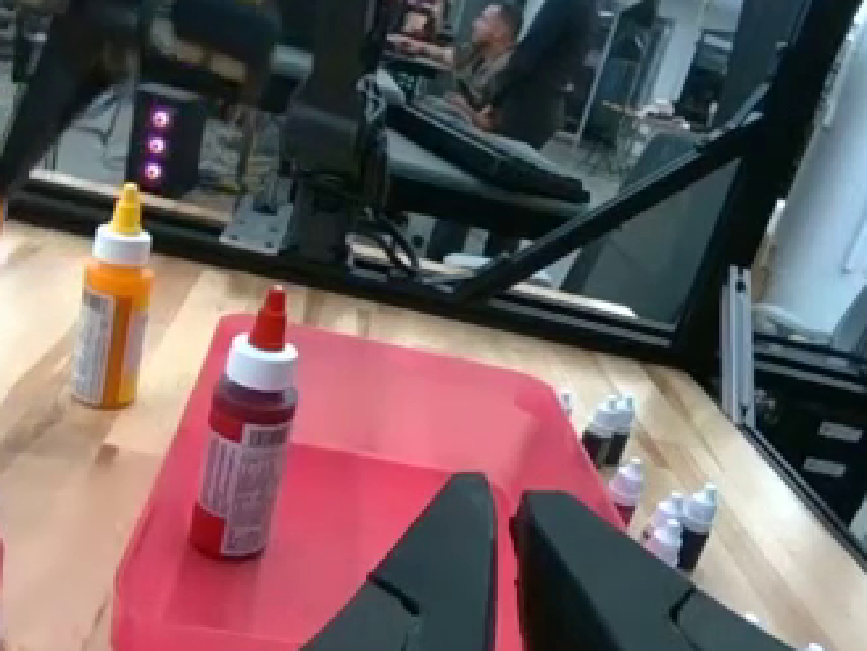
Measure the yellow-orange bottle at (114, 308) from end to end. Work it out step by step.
True span ≈ 12.7 cm
Opposite edges: (102, 407), (130, 185)
Span in pixels = √((130 - 102)² + (407 - 185)²) = 224 px
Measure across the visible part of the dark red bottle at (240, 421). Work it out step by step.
True span ≈ 3.5 cm
Opposite edges: (208, 415), (289, 430)
Span in pixels = √((289 - 208)² + (430 - 415)²) = 82 px
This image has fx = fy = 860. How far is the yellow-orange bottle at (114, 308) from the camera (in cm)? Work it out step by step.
Depth = focal length × true span / span in pixels = 860 × 12.7 / 224 = 48.8 cm
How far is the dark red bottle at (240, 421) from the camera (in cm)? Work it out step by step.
Depth = focal length × true span / span in pixels = 860 × 3.5 / 82 = 36.7 cm
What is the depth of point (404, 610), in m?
0.07
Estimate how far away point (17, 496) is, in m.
0.40
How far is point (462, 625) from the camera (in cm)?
6.6
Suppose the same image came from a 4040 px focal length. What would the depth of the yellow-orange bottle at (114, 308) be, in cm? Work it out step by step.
Depth = focal length × true span / span in pixels = 4040 × 12.7 / 224 = 229.1 cm
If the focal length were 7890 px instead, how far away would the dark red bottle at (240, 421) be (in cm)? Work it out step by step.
Depth = focal length × true span / span in pixels = 7890 × 3.5 / 82 = 336.8 cm
